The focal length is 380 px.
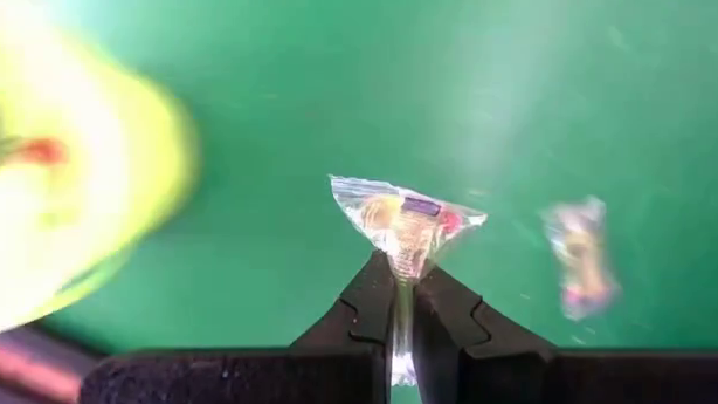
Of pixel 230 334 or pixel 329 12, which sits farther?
pixel 230 334

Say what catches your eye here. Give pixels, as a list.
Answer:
- candy (407,218)

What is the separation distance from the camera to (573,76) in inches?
9.03

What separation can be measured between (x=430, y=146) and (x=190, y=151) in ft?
0.507

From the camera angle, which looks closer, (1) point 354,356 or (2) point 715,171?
(1) point 354,356

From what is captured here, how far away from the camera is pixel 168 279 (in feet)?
0.886

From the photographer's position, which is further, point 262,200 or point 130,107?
point 262,200

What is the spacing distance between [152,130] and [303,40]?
4.21 inches

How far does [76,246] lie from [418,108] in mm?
189

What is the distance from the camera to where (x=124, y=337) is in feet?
0.918

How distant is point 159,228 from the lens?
265 millimetres

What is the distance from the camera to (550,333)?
0.836 feet

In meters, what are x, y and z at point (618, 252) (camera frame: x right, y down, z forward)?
(0.170, 0.033, 0.243)

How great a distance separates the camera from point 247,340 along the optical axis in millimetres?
273

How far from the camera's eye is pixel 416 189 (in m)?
0.247

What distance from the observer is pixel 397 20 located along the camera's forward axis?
9.16 inches

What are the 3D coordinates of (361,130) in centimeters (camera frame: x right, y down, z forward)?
(0.2, -4.6, 24.4)

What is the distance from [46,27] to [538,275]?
0.364 meters
